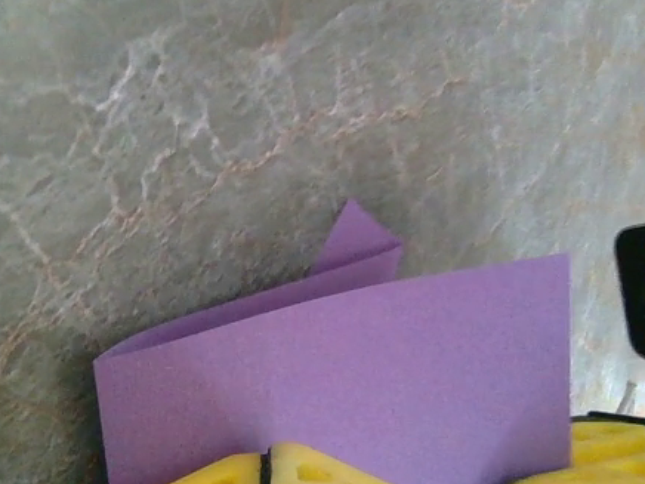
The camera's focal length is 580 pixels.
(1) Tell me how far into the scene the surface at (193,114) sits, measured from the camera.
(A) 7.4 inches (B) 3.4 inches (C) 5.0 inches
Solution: B
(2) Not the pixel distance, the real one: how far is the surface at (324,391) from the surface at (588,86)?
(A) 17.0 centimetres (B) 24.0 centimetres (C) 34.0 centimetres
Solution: B
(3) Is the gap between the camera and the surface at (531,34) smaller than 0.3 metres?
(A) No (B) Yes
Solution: B
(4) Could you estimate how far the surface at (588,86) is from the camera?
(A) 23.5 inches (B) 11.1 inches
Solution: B
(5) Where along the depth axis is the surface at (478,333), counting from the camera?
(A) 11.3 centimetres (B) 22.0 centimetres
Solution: A
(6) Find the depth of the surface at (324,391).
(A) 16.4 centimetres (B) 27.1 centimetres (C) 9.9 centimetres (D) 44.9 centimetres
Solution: C
